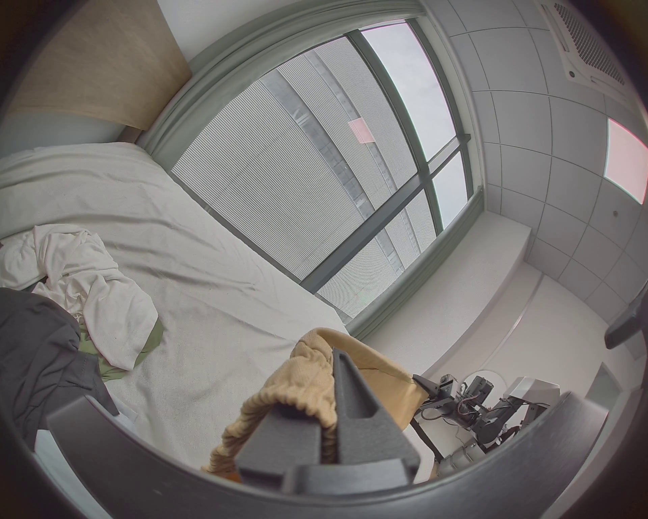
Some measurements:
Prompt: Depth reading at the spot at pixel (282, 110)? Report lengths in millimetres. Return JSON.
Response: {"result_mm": 894}

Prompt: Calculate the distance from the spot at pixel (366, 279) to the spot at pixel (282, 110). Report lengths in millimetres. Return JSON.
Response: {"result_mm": 1595}

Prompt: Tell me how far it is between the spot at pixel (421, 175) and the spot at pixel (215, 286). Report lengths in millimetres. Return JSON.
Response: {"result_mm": 1903}

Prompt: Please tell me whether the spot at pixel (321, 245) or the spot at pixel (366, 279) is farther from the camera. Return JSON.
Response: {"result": "spot at pixel (366, 279)"}

